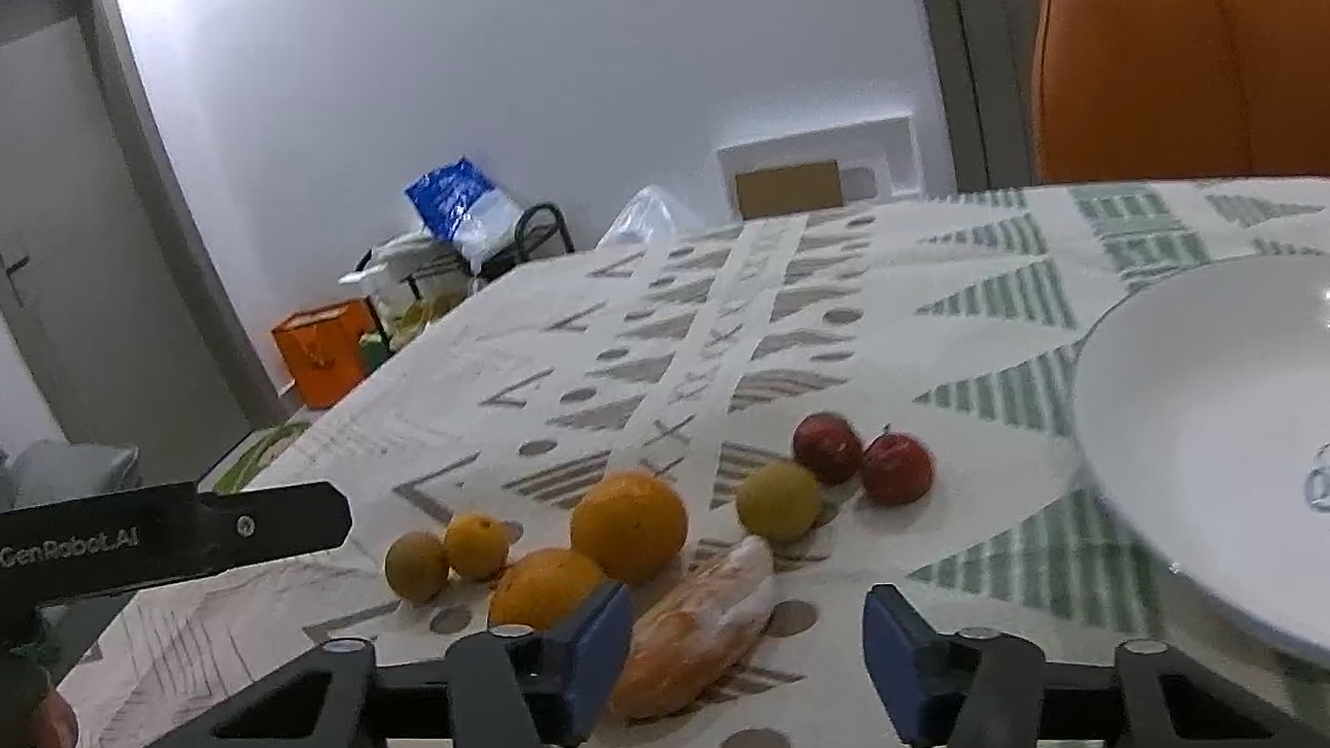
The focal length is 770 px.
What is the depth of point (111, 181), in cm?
186.6
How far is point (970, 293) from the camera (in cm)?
36.1
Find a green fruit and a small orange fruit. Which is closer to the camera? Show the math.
Green fruit: at (777, 503), depth ≈ 24.7 cm
Small orange fruit: at (543, 586), depth ≈ 21.2 cm
Compare the depths: 21.2 < 24.7
Closer: small orange fruit
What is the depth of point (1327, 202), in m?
0.36
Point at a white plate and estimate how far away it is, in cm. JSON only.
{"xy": [1218, 418], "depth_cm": 23.1}
